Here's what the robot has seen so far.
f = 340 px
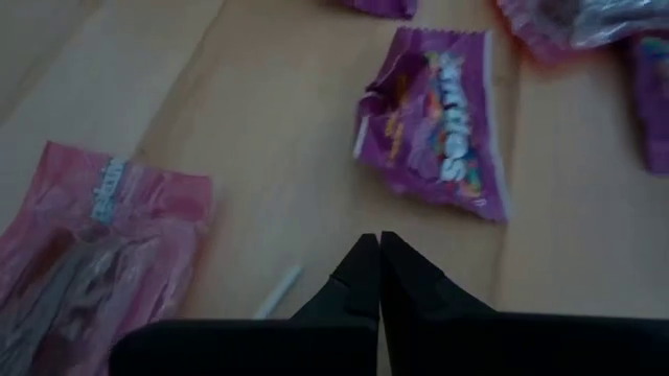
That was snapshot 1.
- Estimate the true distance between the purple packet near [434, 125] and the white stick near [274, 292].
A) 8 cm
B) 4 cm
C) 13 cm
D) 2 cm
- A)
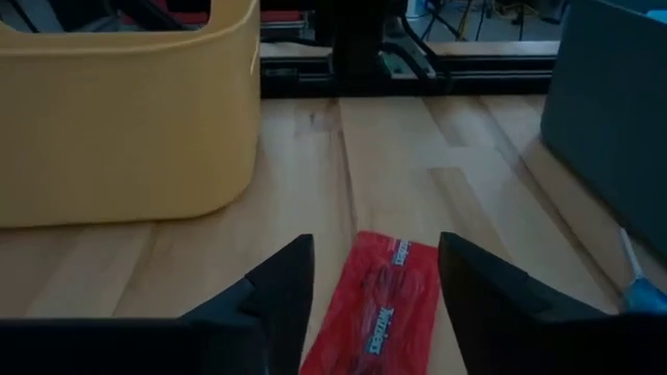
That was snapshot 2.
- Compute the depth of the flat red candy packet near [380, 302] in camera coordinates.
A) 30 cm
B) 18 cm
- B)
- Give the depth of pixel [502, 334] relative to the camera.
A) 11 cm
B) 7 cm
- B)
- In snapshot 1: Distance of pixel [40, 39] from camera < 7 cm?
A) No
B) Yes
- A)
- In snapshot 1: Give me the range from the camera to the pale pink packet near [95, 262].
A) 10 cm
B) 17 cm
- A)
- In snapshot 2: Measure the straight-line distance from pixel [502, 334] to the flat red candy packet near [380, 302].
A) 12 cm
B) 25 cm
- A)
